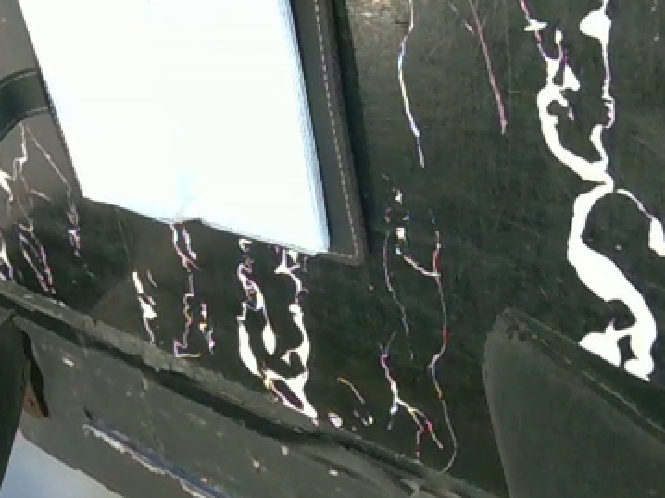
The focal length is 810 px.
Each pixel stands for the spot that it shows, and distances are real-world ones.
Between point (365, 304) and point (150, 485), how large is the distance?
25.6 cm

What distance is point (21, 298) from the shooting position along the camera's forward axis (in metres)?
0.469

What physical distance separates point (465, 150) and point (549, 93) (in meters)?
0.032

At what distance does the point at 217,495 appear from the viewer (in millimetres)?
437

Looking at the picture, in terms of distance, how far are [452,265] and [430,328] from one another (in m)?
0.029

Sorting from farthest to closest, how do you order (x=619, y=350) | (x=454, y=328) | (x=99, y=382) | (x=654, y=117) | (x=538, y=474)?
(x=99, y=382) → (x=454, y=328) → (x=619, y=350) → (x=654, y=117) → (x=538, y=474)

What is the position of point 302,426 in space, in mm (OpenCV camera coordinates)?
(-14, 78, 356)

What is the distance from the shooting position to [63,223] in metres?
0.391

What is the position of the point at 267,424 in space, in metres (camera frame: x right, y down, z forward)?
(-0.031, 0.082, 0.377)

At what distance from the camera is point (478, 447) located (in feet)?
0.960

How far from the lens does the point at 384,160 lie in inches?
9.97

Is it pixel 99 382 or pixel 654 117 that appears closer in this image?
pixel 654 117

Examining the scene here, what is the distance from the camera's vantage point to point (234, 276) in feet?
1.078

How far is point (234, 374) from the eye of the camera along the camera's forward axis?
365 mm

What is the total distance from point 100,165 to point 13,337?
0.204m

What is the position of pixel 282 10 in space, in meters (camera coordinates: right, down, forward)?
(-0.015, -0.071, 0.236)

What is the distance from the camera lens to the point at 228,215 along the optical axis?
0.969ft

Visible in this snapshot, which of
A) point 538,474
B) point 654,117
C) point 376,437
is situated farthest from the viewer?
point 376,437

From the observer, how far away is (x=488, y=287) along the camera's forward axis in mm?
254

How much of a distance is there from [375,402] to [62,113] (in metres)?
0.176

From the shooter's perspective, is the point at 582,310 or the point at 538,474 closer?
the point at 538,474

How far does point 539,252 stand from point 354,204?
61 mm

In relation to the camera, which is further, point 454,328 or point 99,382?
point 99,382
